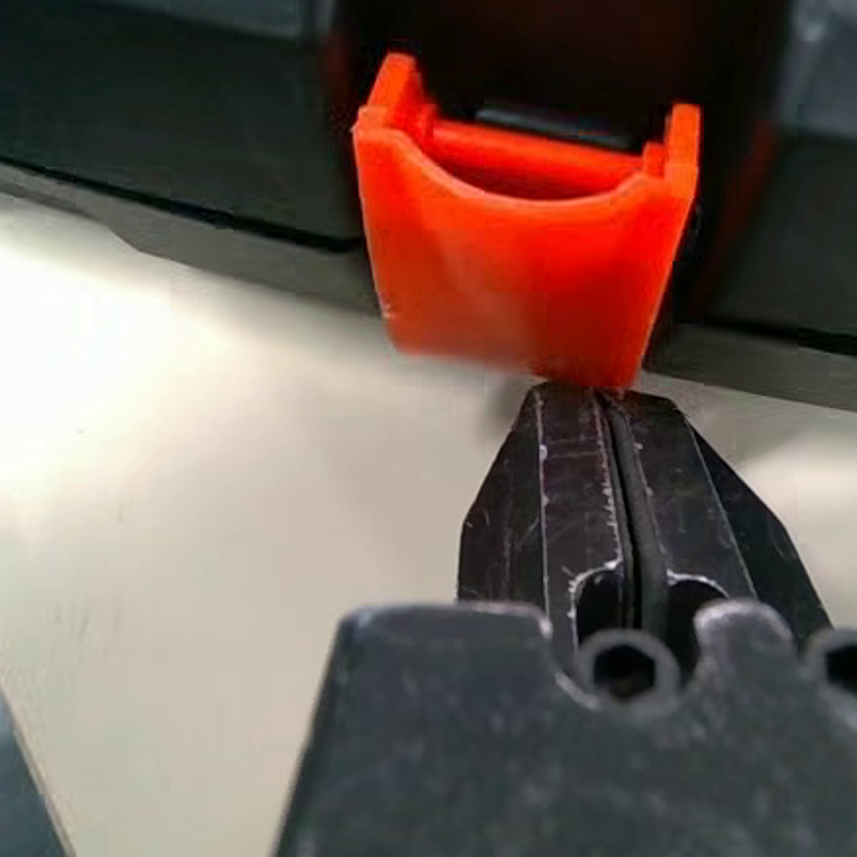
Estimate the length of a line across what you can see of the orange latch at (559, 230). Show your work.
True size ≈ 2.7 cm
Edges: (360, 195), (676, 252)
Size in the image = sqrt((676 - 360)^2 + (252 - 195)^2) = 321 px
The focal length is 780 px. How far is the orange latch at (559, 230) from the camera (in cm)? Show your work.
Depth = focal length * true size / size in the image = 780 * 2.7 / 321 = 6.6 cm
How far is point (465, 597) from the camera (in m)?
0.063
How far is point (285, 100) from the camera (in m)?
0.065
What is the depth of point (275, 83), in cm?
6.3
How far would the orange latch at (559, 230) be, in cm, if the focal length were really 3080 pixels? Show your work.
Depth = focal length * true size / size in the image = 3080 * 2.7 / 321 = 25.9 cm
